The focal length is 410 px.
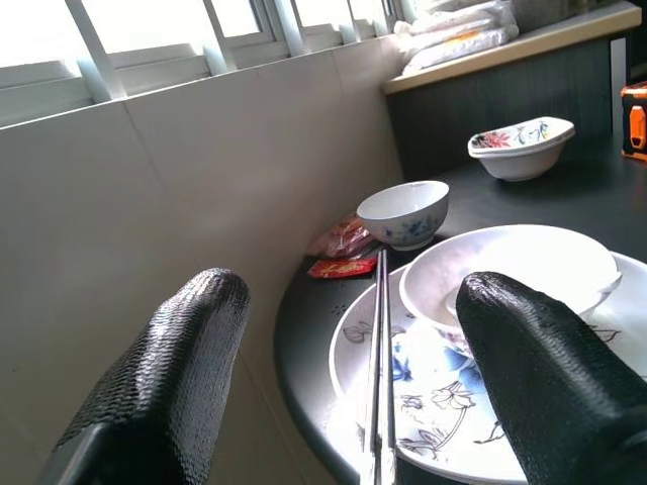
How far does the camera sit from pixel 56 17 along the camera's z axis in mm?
400

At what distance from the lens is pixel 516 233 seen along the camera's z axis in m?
0.33

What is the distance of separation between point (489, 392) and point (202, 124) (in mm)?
428

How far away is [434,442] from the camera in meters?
0.24

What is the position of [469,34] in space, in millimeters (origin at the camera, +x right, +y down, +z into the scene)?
(277, -395, 789)

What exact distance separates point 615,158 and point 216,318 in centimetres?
63.9

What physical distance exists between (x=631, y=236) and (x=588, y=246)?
134 mm

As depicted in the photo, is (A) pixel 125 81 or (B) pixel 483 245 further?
(A) pixel 125 81

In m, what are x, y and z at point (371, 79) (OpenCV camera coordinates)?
(0.090, -0.312, 0.797)

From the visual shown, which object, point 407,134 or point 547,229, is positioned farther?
point 407,134

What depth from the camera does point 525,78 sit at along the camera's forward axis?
0.70m

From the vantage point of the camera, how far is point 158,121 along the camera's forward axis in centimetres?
40.6

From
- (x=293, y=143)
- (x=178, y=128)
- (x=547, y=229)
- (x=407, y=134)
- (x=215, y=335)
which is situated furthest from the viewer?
(x=407, y=134)

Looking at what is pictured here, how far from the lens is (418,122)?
83.1 cm

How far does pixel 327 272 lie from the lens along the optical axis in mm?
510

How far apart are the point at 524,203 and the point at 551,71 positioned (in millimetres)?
307

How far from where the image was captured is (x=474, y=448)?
0.23m

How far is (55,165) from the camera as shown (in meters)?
0.33

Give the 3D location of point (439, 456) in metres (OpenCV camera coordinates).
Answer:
(0.063, 0.119, 0.229)

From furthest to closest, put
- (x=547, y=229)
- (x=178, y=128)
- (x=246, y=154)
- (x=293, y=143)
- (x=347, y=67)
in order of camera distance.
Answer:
(x=347, y=67)
(x=293, y=143)
(x=246, y=154)
(x=178, y=128)
(x=547, y=229)

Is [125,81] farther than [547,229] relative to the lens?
Yes

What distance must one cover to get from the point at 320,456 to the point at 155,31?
1.736ft

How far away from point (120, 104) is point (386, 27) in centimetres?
79.7
